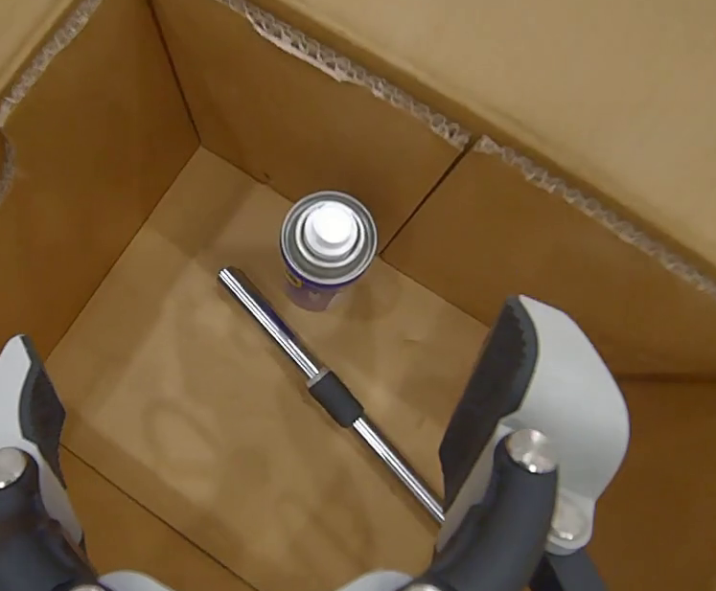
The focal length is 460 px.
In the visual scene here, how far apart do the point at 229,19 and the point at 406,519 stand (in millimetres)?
281

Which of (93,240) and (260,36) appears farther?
(93,240)

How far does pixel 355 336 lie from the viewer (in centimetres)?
30.2

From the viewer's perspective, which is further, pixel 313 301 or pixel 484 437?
pixel 313 301

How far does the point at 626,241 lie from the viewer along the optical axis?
165 mm

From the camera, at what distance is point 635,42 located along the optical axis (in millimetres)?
146

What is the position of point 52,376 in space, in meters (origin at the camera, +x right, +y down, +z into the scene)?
(-0.196, 0.056, 0.269)

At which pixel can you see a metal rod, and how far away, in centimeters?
(301, 358), 28.1 centimeters

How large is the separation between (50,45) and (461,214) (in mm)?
178

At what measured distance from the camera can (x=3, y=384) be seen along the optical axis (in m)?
0.086

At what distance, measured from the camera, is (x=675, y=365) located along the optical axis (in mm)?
225

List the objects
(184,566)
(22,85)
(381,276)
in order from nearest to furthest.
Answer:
(22,85) < (184,566) < (381,276)

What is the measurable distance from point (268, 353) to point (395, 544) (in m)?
0.136

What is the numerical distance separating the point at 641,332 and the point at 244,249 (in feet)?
0.714

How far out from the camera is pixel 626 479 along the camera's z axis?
0.225 m

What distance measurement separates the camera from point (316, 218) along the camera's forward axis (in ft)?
0.647

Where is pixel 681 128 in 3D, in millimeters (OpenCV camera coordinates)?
(97, -49, 150)

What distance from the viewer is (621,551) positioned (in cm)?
20.3

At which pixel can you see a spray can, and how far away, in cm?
(328,248), 19.9 cm
